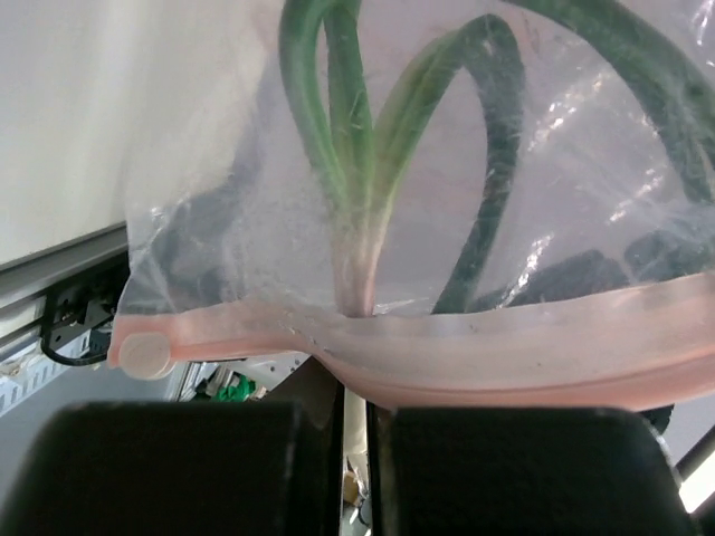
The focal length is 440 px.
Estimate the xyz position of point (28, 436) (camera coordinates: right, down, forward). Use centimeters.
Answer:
(-33.4, 17.2, 43.5)

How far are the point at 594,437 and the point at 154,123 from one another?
0.451 meters

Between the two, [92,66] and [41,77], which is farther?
[92,66]

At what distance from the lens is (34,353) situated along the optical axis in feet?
1.240

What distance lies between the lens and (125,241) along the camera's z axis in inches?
17.75

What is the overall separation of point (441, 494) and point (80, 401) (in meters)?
0.605

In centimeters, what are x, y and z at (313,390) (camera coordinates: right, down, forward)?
(-0.9, 2.4, 8.4)

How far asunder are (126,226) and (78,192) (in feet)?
0.309

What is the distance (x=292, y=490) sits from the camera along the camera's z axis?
0.037m

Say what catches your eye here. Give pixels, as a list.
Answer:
- soft pink zipper (503, 346)

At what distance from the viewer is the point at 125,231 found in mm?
445

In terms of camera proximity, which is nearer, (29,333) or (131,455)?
(131,455)

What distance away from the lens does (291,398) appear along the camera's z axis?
0.081 metres

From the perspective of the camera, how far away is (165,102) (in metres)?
0.405

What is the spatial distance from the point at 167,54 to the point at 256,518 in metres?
0.436

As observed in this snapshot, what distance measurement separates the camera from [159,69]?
37.8 centimetres

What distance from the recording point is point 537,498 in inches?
1.17
